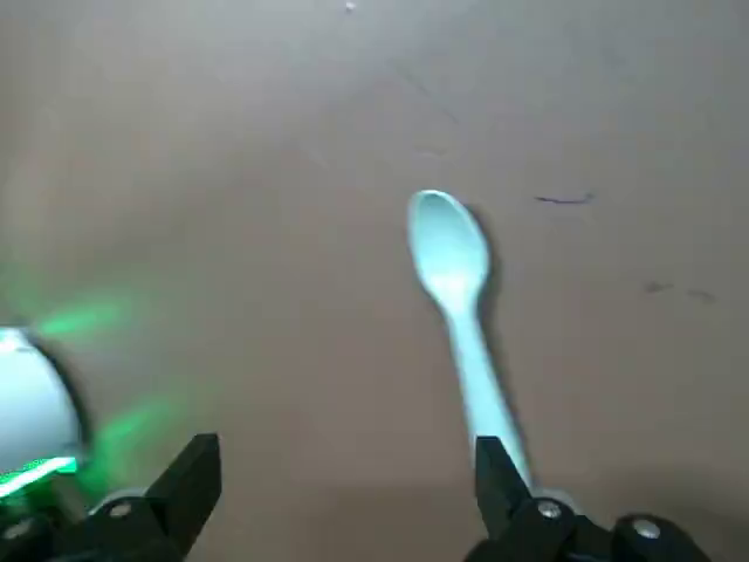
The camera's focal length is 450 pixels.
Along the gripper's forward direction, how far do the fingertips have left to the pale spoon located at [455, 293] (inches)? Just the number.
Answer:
2.3
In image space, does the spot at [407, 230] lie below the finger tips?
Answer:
no
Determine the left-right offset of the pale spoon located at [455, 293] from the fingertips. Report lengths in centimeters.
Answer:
4.5 right
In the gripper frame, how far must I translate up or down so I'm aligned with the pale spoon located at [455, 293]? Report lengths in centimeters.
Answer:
4.4 up
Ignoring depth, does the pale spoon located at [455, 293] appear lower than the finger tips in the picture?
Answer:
no
